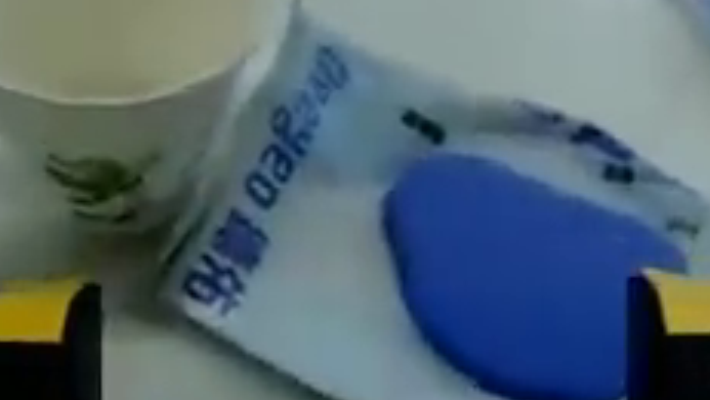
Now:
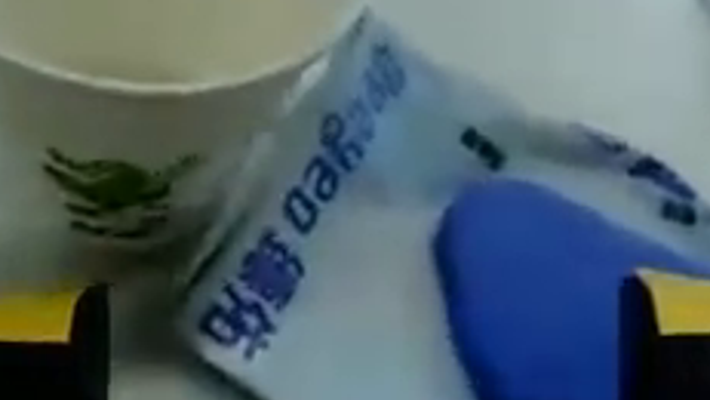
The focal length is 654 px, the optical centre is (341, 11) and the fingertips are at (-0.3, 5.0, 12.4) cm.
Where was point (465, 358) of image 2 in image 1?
[414, 310]
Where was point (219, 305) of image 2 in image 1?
[198, 271]
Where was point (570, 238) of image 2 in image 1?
[517, 206]
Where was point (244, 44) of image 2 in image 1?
[190, 56]
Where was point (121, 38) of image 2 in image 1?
[98, 60]
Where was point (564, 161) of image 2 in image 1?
[505, 133]
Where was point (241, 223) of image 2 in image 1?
[210, 205]
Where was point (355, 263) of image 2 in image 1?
[312, 234]
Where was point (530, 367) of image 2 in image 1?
[474, 317]
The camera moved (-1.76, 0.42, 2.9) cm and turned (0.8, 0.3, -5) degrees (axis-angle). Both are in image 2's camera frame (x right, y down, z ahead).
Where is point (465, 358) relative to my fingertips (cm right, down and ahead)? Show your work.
Same point in image 1: (414, 310)
Lens distortion: too large to triangulate
Depth by eye ≈ 13.6 cm
Right of the camera ≈ 2.9 cm
Down from the camera ≈ 8.1 cm
From the fingertips = (right, down, depth) − fingertips = (2.9, 8.1, 13.6) − (-0.3, 5.0, 12.4) = (3.2, 3.1, 1.2) cm
If I closed now, would that point be between the fingertips? no
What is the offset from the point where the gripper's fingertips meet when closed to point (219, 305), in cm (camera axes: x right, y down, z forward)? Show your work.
Same point in image 1: (198, 271)
Lens distortion: too large to triangulate
Depth by eye ≈ 12.4 cm
Right of the camera ≈ -2.5 cm
Down from the camera ≈ 6.1 cm
From the fingertips = (right, down, depth) − fingertips = (-2.5, 6.1, 12.4) − (-0.3, 5.0, 12.4) = (-2.2, 1.1, 0.0) cm
If I closed now, would that point be between the fingertips? maybe
